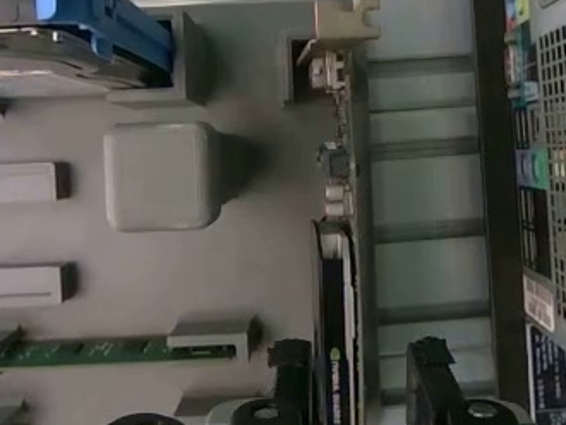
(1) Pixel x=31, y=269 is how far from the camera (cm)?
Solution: I'd say 31.8 cm.
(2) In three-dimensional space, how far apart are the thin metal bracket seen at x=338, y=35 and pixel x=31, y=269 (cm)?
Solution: Straight line: 19.6 cm.
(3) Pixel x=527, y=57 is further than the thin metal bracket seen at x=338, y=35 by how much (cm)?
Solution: Something like 7.5 cm.
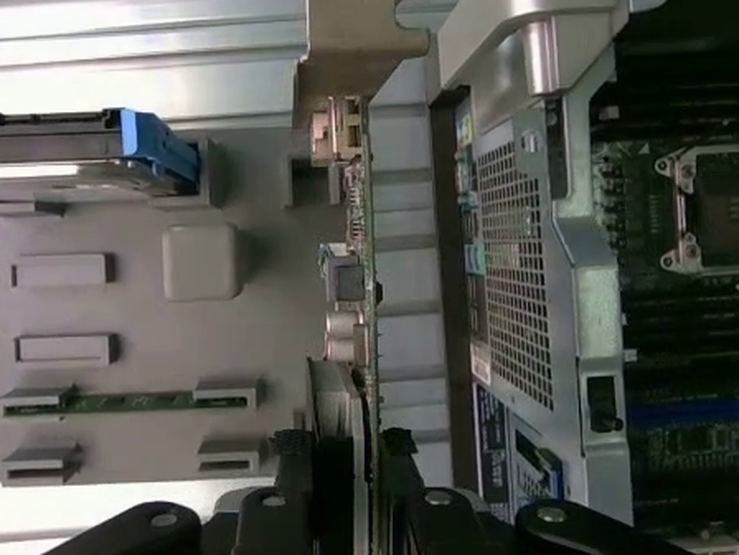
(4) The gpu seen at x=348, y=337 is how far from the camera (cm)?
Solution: I'd say 15.8 cm.
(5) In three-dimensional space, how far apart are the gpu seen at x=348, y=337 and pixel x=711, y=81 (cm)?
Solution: Straight line: 33.2 cm.
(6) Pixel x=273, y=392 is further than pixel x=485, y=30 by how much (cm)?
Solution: Something like 13.3 cm.
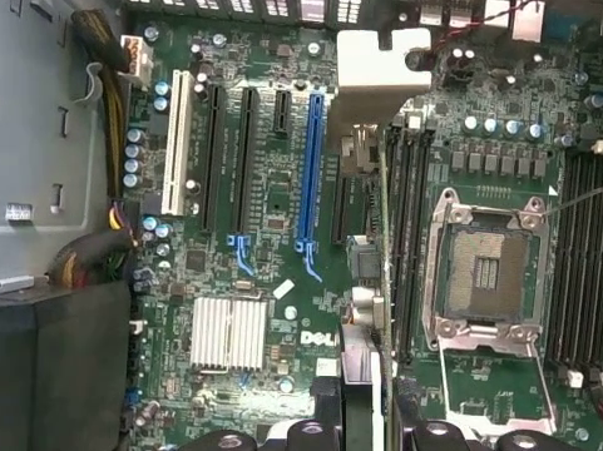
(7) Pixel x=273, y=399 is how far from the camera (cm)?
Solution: I'd say 30.8 cm.
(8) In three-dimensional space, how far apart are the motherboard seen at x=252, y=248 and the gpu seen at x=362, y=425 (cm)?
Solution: Straight line: 18.8 cm.
